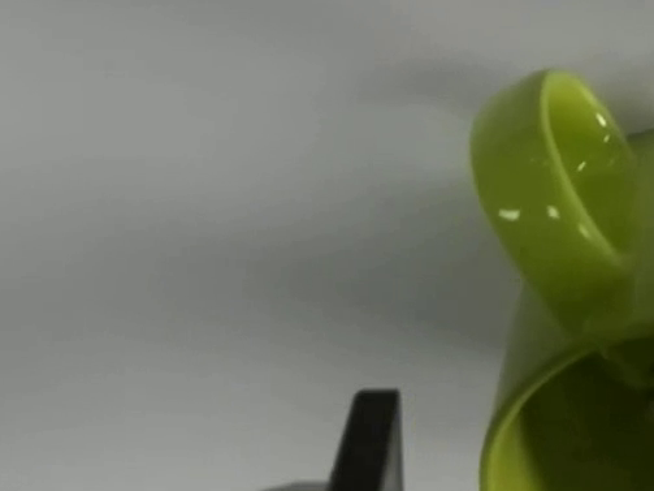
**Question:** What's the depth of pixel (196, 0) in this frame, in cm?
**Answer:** Estimated at 26.5 centimetres.

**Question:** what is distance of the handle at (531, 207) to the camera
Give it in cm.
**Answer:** Depth: 17.6 centimetres.

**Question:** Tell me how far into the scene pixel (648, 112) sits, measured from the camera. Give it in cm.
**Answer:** Looks like 24.3 centimetres.

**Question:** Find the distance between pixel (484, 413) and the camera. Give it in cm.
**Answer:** Roughly 30.7 centimetres.

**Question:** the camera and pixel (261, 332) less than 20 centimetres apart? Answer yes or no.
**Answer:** no

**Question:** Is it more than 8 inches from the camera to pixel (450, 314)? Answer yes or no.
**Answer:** yes

